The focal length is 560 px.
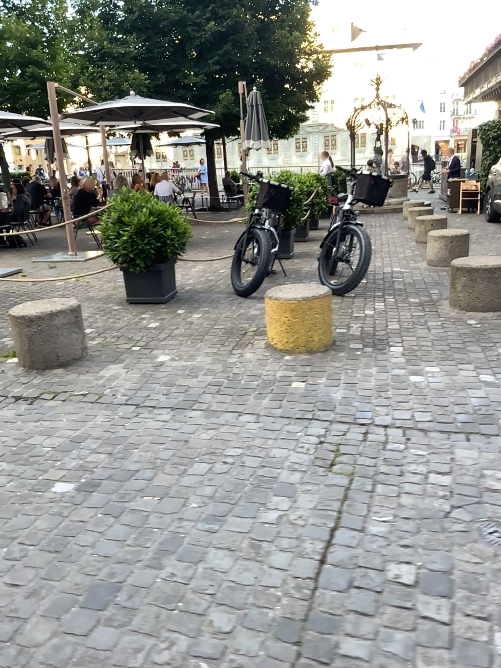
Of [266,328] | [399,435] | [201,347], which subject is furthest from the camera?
[201,347]

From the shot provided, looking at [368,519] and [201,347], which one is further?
[201,347]

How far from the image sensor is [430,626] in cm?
159

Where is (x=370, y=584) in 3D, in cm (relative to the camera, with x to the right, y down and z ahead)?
(38, 81, 175)

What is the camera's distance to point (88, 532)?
6.85 feet

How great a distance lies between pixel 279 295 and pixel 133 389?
1.24 m

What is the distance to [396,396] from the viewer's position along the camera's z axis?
324 cm

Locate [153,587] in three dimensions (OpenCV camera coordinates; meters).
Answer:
(-0.31, 0.84, 1.79)

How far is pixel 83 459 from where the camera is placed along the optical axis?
266cm

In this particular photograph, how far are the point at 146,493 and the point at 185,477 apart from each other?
0.20 meters

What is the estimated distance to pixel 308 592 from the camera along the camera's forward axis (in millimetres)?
1736

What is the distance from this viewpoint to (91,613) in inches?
66.9

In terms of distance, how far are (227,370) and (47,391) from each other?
1.18 meters

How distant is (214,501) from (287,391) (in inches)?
48.2

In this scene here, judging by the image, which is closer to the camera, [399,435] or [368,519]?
[368,519]

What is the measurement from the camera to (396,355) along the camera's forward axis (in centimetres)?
389

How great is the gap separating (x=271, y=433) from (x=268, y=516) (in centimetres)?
74

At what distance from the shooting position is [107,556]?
6.40 feet

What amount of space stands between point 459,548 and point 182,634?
3.19 ft

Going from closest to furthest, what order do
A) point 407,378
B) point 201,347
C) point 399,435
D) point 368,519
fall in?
point 368,519, point 399,435, point 407,378, point 201,347

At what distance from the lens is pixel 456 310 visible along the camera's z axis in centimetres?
480

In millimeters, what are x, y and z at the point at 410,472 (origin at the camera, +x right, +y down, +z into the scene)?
(696, 632, 2418)
